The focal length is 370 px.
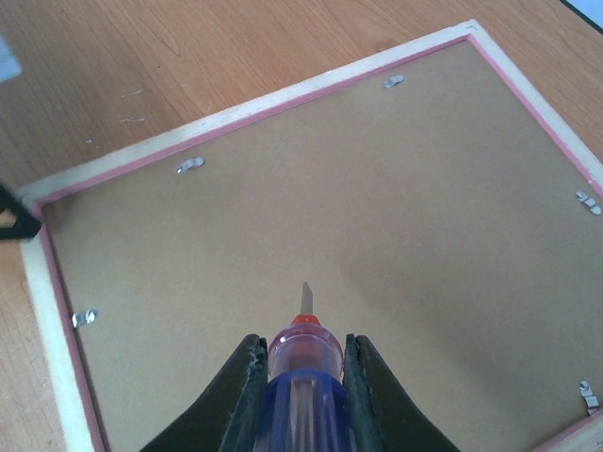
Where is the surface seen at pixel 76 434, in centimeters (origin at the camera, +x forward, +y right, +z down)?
(23.2, -14.3, 13.4)

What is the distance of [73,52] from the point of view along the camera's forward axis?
35.3 cm

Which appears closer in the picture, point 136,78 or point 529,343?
point 529,343

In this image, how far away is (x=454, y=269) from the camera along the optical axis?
27.8 centimetres

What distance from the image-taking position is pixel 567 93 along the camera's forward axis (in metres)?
0.347

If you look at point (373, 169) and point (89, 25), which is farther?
point (89, 25)

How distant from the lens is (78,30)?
0.363 meters

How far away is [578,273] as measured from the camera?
0.926ft

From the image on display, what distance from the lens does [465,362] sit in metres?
0.254

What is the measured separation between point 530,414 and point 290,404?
247 mm

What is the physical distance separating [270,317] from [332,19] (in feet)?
0.995

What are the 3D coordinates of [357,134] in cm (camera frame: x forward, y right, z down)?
(32.1, 4.9, -7.8)

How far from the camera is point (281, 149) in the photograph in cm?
31.3

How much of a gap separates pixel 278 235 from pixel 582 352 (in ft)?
0.771

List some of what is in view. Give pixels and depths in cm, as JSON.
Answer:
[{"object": "purple-handled screwdriver", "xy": [302, 376], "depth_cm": 8.3}]

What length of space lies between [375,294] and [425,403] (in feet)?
0.258

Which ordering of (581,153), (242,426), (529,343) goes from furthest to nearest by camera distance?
(581,153)
(529,343)
(242,426)

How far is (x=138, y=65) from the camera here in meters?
0.349
